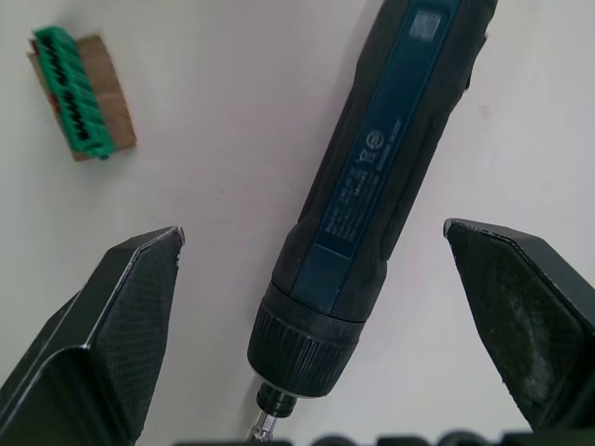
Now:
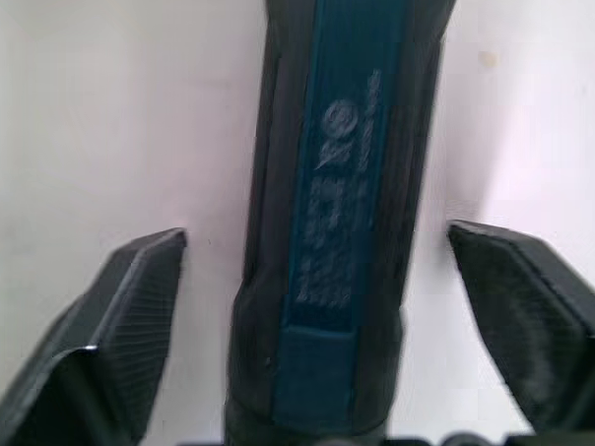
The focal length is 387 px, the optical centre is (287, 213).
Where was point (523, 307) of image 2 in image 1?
on the gripper
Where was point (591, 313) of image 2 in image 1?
on the gripper
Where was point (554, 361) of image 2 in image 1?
on the gripper
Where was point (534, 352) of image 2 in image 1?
on the gripper
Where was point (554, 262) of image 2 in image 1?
on the gripper
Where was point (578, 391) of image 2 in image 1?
on the gripper
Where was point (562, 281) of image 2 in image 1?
on the gripper
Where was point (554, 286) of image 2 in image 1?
on the gripper
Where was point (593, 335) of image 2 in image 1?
on the gripper
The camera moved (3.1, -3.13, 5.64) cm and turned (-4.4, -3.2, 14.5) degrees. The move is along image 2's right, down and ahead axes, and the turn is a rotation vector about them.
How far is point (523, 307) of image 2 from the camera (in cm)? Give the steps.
Match in image 1: it moves with the camera, so can't triangulate
Estimated depth: about 6.9 cm
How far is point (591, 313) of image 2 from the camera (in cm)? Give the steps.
Match in image 1: it moves with the camera, so can't triangulate
Estimated depth: about 5.9 cm
